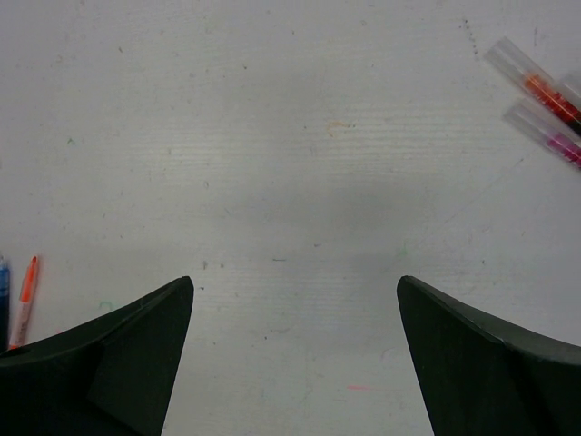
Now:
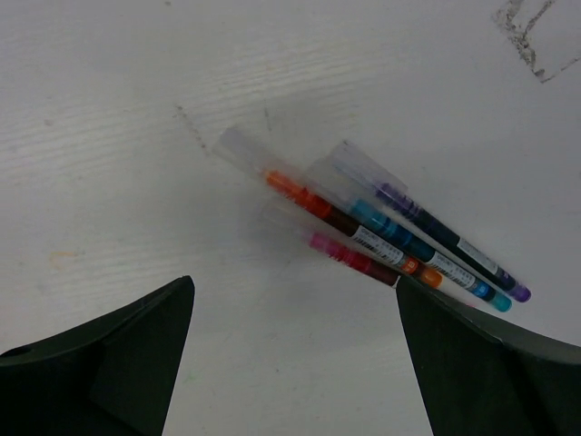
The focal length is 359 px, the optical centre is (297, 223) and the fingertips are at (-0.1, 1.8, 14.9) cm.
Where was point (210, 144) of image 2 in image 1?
[481, 52]
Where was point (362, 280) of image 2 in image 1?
out of view
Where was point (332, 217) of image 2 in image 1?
[575, 122]
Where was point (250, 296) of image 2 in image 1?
[479, 185]
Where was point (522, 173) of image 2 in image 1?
out of view
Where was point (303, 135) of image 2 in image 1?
[566, 50]
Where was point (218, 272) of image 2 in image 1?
[457, 159]
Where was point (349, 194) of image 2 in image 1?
out of view
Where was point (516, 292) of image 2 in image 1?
out of view
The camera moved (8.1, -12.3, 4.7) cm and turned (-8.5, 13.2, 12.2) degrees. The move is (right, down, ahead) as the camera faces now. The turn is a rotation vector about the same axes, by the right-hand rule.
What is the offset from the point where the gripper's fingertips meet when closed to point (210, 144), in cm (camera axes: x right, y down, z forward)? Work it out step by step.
Same point in image 1: (481, 52)
Lens distortion: small
With the camera's turn undone = (481, 52) rotated by (8.5, -13.2, -12.2) degrees = (353, -30)
Shift in y = -30 - 144 = -174 px
Pixels from centre = -30 - 223 = -253 px
Depth = (focal length · move down - pixels from centre · move ahead) / shift = (359 · (-12.3) - (-253) · 4.7) / (-174) = (-4415.7 - (-1189.1)) / (-174) = -3226.6 / (-174) = 18.5 cm
Right of the camera = (x - centre x) · depth / focal length = (210 - 297) · 18.5 / 359 = -4.5 cm
Down from the camera = (y - centre y) · depth / focal length = (144 - 223) · 18.5 / 359 = -4.1 cm
From the fingertips = (right, down, depth) - fingertips = (-4.5, -4.1, 18.5) - (-0.1, 1.8, 14.9) = (-4.4, -5.9, 3.6) cm
Between the fingers? no
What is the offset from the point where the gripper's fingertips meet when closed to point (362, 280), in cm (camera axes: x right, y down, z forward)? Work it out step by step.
Same point in image 1: out of view, so can't triangulate
Estimated depth ≈ 20.5 cm
Right of the camera = (x - centre x) · depth / focal length = (362 - 297) · 20.5 / 359 = 3.7 cm
Down from the camera = (y - centre y) · depth / focal length = (280 - 223) · 20.5 / 359 = 3.3 cm
From the fingertips = (right, down, depth) - fingertips = (3.7, 3.3, 20.5) - (-0.1, 1.8, 14.9) = (3.8, 1.5, 5.6) cm
Between the fingers? no
